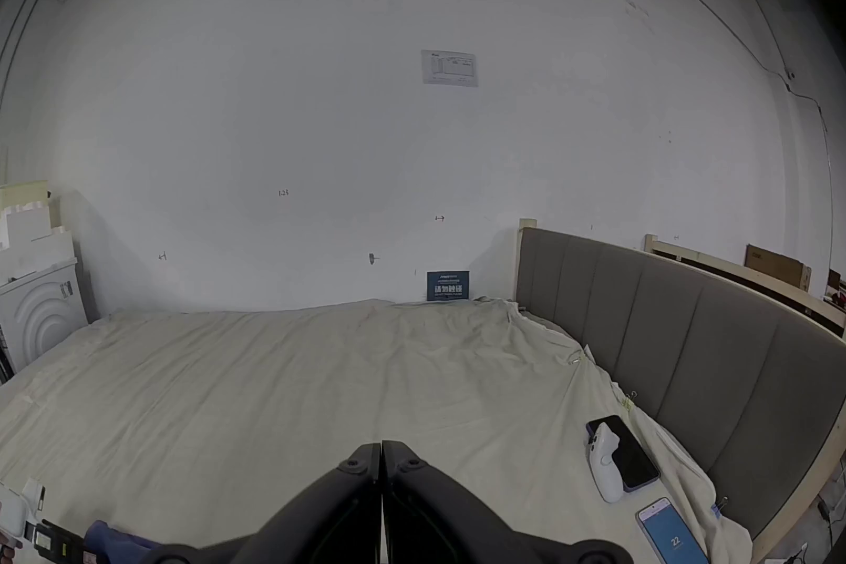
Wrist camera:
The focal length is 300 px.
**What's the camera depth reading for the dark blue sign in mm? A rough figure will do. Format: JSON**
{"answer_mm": 1216}

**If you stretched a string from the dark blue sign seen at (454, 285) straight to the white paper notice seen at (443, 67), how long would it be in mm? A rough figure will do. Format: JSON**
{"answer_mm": 915}

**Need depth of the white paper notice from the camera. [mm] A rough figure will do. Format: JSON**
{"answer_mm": 904}

